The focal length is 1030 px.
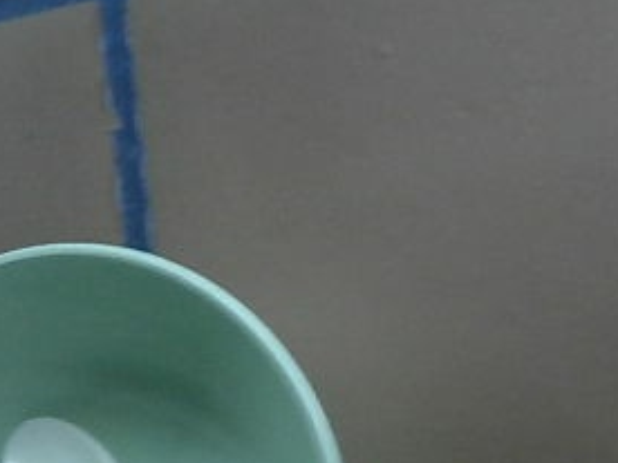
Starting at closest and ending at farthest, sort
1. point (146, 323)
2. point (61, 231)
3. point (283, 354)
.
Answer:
point (283, 354) → point (146, 323) → point (61, 231)

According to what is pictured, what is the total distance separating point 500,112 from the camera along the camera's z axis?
0.926 feet

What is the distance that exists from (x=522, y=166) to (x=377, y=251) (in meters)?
0.045

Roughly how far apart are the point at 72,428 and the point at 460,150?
0.131 m

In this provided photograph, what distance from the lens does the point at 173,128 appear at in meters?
0.307

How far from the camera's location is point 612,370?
0.262 metres

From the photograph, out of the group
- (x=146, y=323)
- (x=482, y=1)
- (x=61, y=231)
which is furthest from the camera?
(x=61, y=231)

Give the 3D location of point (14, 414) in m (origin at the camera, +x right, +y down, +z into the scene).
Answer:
(-0.080, 0.050, 0.283)

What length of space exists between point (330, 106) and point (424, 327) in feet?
0.225

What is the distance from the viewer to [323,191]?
29.1cm

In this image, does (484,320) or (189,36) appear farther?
(189,36)

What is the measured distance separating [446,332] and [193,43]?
114 millimetres

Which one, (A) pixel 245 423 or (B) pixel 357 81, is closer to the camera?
(A) pixel 245 423

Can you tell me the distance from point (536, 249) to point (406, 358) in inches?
1.78

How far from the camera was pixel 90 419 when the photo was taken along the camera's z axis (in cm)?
28.4

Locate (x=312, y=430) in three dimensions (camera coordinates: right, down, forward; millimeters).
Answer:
(1, 43, 222)

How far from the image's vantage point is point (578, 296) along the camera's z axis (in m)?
0.268

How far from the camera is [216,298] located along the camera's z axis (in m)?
0.233

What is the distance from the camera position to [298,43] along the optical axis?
0.989ft

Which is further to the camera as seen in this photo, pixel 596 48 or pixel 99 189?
pixel 99 189

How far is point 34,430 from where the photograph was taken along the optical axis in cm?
28.5

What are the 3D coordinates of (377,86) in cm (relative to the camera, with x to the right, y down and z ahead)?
(1.9, -4.0, 29.3)

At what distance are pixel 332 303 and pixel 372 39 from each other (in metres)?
0.076
